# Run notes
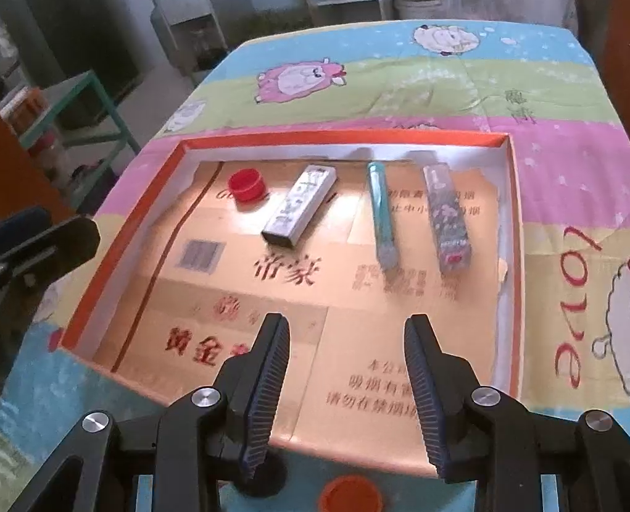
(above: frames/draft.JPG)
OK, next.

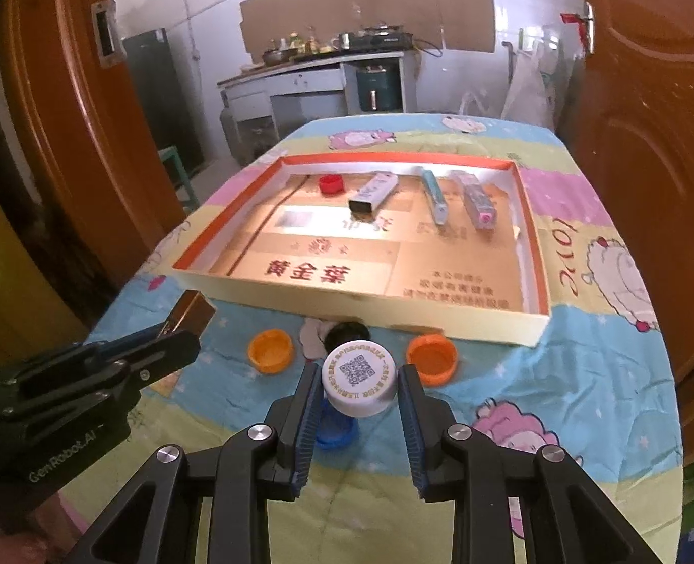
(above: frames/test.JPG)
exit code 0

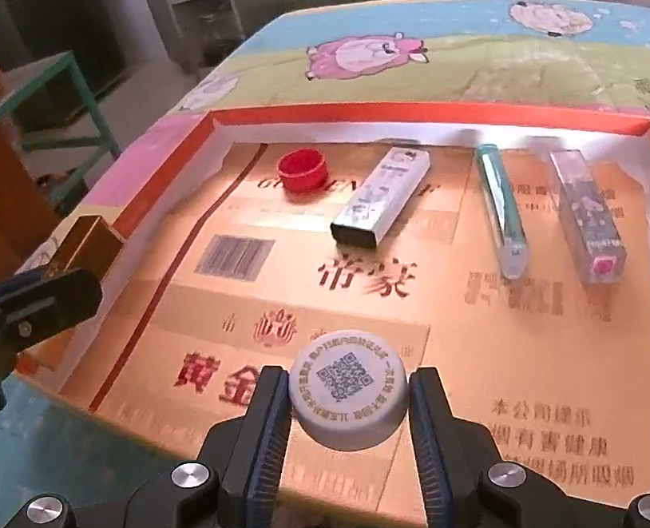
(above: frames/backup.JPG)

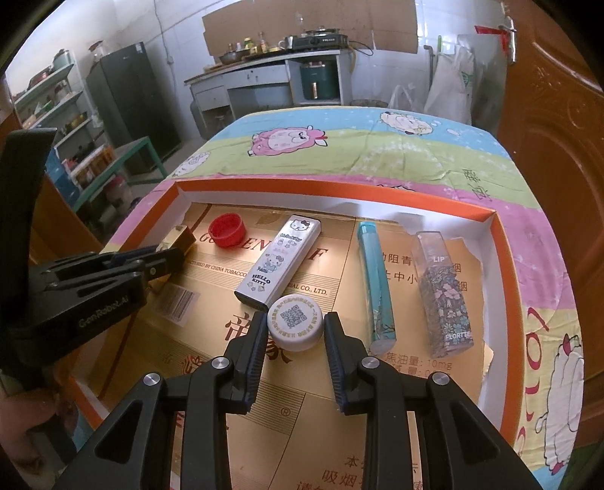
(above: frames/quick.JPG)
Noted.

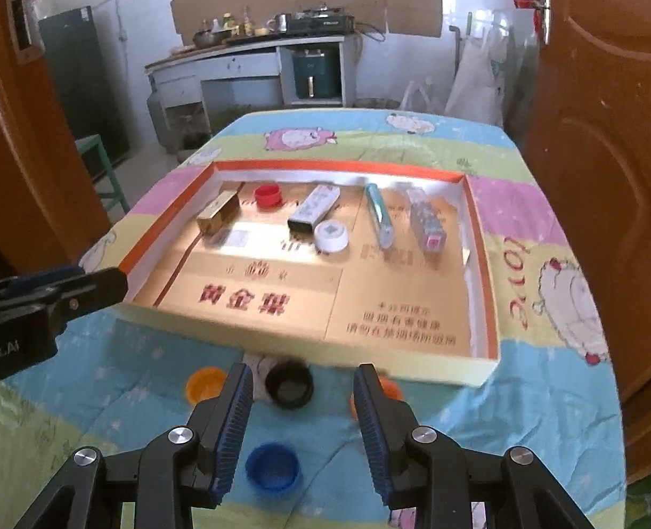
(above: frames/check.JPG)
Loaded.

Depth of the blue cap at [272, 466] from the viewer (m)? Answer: 0.159 m
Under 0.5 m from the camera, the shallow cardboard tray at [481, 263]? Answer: yes
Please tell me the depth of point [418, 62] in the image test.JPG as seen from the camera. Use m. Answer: 1.541 m
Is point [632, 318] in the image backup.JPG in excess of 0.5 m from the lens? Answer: no
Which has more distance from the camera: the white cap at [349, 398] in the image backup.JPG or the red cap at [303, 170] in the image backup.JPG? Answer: the red cap
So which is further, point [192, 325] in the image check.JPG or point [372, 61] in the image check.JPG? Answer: point [372, 61] in the image check.JPG
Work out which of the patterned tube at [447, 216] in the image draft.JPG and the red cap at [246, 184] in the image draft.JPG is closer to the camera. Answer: the patterned tube
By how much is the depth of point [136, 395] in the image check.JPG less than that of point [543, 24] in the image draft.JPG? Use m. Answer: 0.748 m
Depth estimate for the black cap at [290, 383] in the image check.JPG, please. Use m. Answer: 0.194 m
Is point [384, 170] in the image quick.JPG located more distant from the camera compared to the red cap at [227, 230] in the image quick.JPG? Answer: yes
